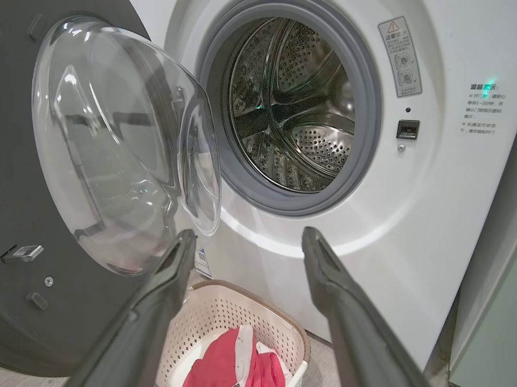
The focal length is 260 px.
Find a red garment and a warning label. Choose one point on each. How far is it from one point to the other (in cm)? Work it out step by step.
Red garment: pixel (214, 371), depth ≈ 48.1 cm
Warning label: pixel (393, 28), depth ≈ 27.4 cm
Offset across the image ≈ 55.0 cm
Depth offset = 48.1 - 27.4 = 20.7 cm
Total distance = √(offset across the image² + depth offset²) = √(55.0² + 20.7²) = 58.8 cm
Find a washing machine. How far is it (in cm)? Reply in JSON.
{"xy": [314, 113], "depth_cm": 73.1}
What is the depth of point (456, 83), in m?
0.249
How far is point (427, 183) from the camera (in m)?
0.306
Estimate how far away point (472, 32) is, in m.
0.226
